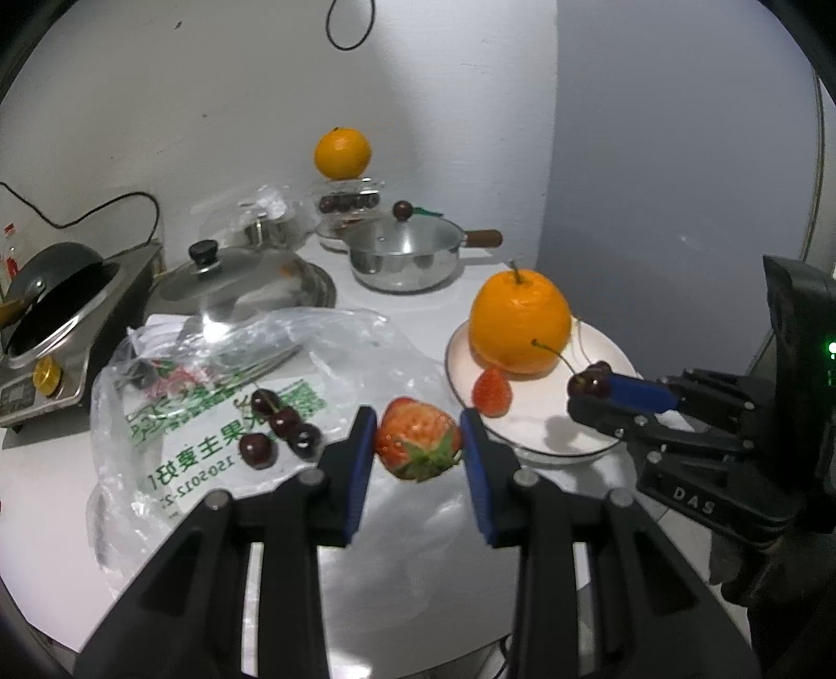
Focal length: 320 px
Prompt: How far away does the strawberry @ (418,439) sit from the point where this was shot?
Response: approximately 10.5 cm

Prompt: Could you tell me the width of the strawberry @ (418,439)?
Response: approximately 3.1 cm

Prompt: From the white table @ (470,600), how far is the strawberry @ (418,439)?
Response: approximately 13.6 cm

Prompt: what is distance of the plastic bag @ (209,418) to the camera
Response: approximately 24.9 cm

